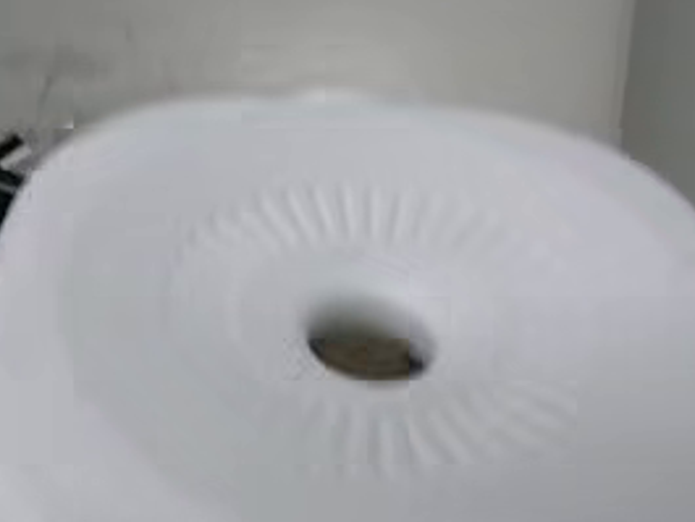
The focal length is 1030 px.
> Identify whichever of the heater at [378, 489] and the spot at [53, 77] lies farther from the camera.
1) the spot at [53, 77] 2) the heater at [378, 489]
1) the spot at [53, 77]
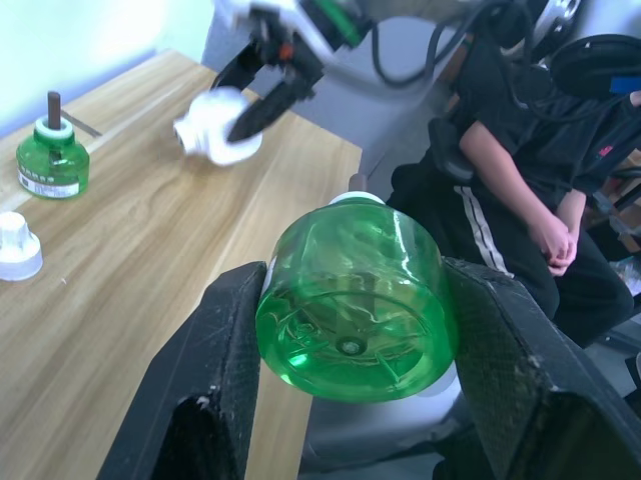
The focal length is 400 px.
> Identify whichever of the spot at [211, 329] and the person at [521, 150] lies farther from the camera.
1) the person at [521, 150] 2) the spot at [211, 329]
1) the person at [521, 150]
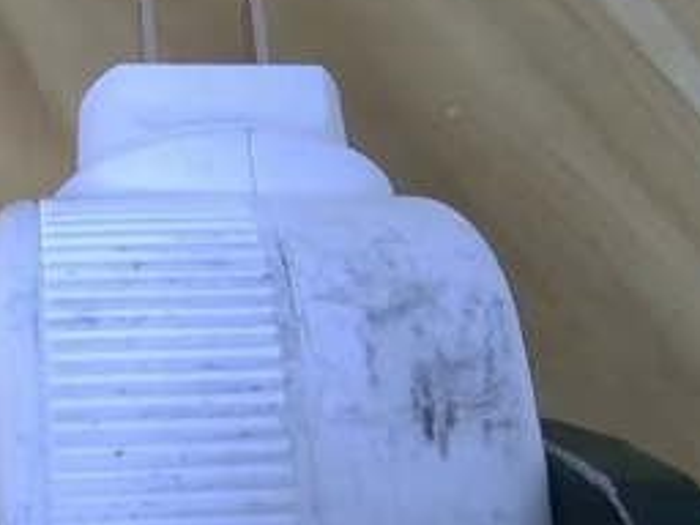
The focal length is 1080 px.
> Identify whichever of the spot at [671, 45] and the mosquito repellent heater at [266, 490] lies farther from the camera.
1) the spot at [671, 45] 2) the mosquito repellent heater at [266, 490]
1) the spot at [671, 45]
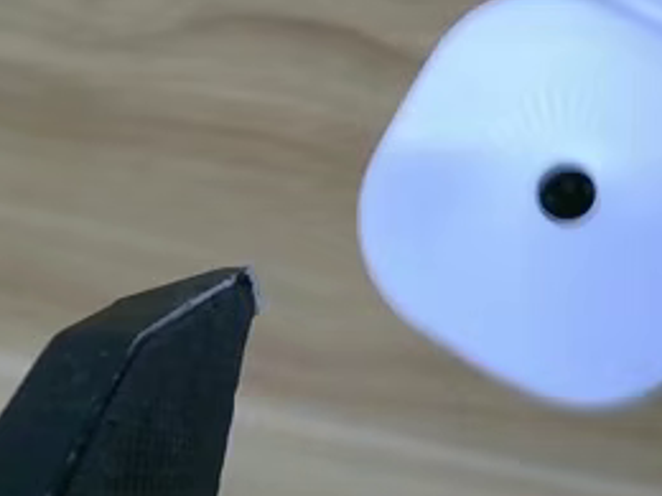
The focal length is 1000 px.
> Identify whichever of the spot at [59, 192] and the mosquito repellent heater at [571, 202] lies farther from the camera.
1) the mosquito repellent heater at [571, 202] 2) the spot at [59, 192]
2) the spot at [59, 192]
